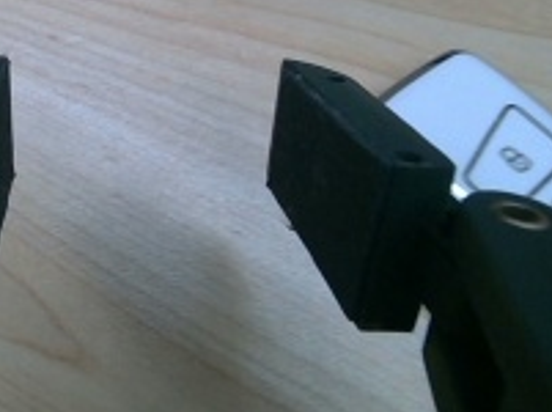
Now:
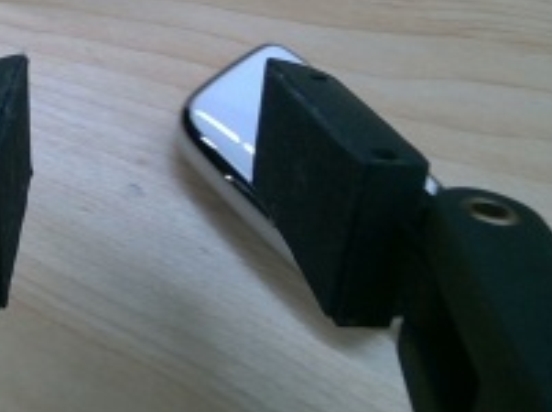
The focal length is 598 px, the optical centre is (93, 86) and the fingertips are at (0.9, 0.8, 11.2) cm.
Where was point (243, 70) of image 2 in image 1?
[431, 76]
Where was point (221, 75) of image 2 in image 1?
[409, 81]
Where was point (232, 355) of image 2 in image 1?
out of view
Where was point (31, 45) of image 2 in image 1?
[163, 34]
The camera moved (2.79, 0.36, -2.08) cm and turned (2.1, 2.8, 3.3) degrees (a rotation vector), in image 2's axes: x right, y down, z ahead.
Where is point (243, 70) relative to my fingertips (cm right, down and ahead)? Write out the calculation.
In image 1: (431, 76)
Lens distortion: small
With the camera's turn undone = (431, 76) rotated by (-2.1, -2.8, -3.3) degrees = (393, 80)
Parallax in x = 393 - 243 = 150 px
Pixels from centre = 393 - 93 = 300 px
Depth = (focal length × move right - pixels from centre × move ahead) / parallax = (598 × 2.79 - 300 × (-2.08)) / 150 = (1668.42 - (-624)) / 150 = 2292.42 / 150 = 15.3 cm
Right of the camera = (x - centre x) × depth / focal length = (243 - 93) × 15.3 / 598 = 3.8 cm
Down from the camera = (y - centre y) × depth / focal length = (70 - 86) × 15.3 / 598 = -0.4 cm
From the fingertips = (right, down, depth) - fingertips = (3.8, -0.4, 15.3) - (0.9, 0.8, 11.2) = (2.9, -1.2, 4.1) cm
Between the fingers? no
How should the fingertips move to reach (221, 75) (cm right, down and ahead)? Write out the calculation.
In image 1: (409, 81)
Lens distortion: small
With the camera's turn undone = (409, 81) rotated by (-2.1, -2.8, -3.3) degrees = (372, 86)
Parallax in x = 372 - 221 = 151 px
Pixels from centre = 372 - 93 = 279 px
Depth = (focal length × move right - pixels from centre × move ahead) / parallax = (598 × 2.79 - 279 × (-2.08)) / 151 = (1668.42 - (-580.32)) / 151 = 2248.74 / 151 = 14.9 cm
Right of the camera = (x - centre x) × depth / focal length = (221 - 93) × 14.9 / 598 = 3.2 cm
Down from the camera = (y - centre y) × depth / focal length = (75 - 86) × 14.9 / 598 = -0.3 cm
From the fingertips = (right, down, depth) - fingertips = (3.2, -0.3, 14.9) - (0.9, 0.8, 11.2) = (2.3, -1.1, 3.7) cm
Between the fingers? no
